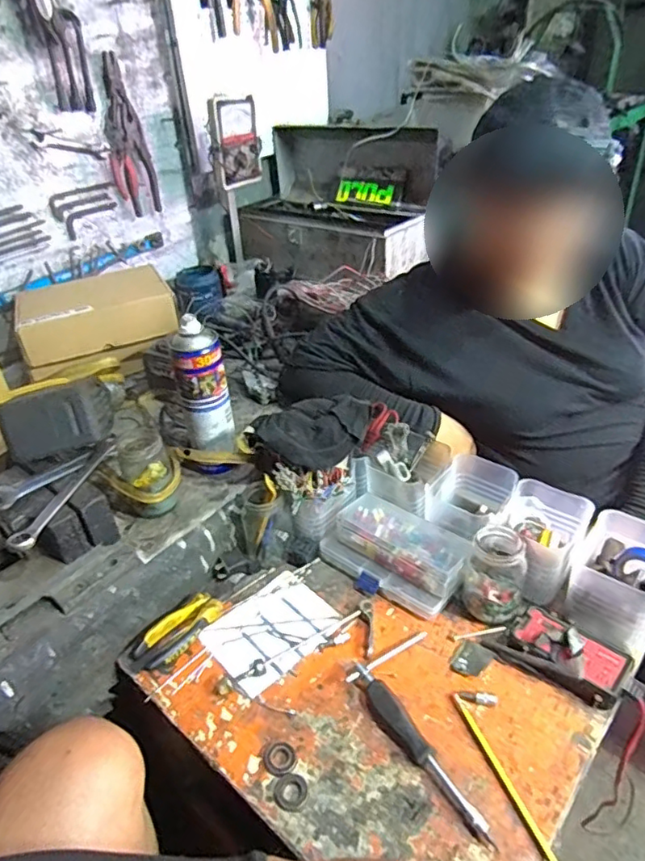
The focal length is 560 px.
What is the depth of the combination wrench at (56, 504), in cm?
63.8
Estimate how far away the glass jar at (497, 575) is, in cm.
62.8
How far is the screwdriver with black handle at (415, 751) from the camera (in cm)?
53.1
